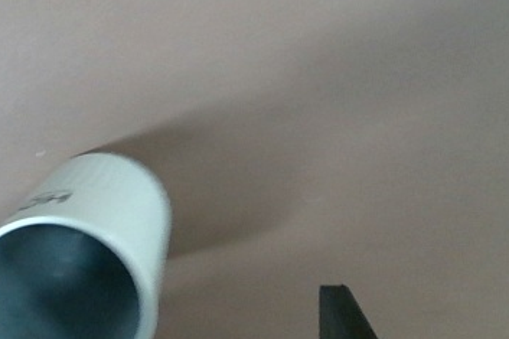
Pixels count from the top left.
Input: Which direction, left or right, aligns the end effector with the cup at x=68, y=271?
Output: left
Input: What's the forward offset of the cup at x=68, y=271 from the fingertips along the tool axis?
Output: 11.3 centimeters
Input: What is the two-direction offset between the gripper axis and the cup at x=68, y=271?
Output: 5.2 centimeters to the left, then 4.4 centimeters down
